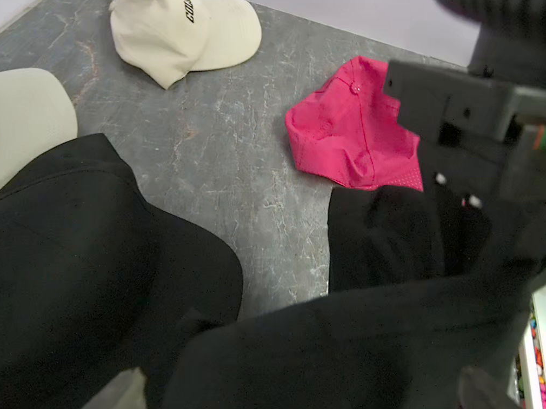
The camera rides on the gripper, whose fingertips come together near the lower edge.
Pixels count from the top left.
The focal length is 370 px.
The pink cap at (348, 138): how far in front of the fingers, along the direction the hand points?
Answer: 0.384m
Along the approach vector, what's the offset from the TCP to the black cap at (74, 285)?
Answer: 0.126m
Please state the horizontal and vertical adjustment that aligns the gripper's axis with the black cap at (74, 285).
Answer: 0.146m left, 0.078m down
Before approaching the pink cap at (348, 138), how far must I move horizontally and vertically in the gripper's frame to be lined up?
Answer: 0.072m right, 0.076m down
